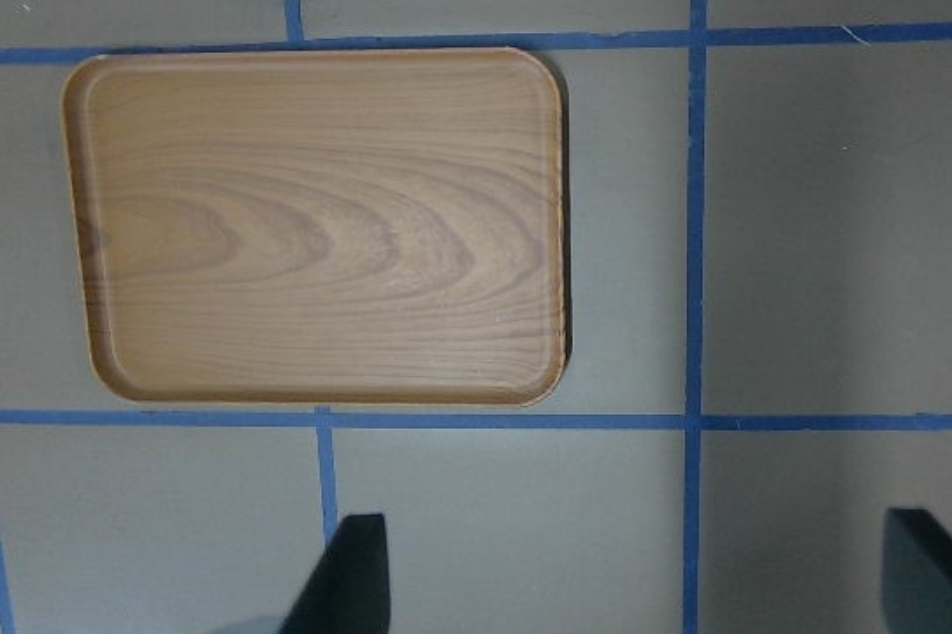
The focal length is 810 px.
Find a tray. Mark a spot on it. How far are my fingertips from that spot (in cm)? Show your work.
Where the fingertips would meet: at (629, 532), depth: about 16.0 cm
Tray: at (313, 227), depth: about 51.4 cm
Ahead = object depth - fingertip depth = 51.4 - 16.0 = 35.4 cm
Right of the fingertips: about -17.2 cm
Down from the fingertips: about -6.5 cm
Distance = sqrt(ahead^2 + right^2 + down^2) = sqrt(35.4^2 + (-17.2)^2 + (-6.5)^2) = 39.9 cm
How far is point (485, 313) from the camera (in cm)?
51.8
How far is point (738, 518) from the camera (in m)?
0.534
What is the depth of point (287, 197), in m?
0.512
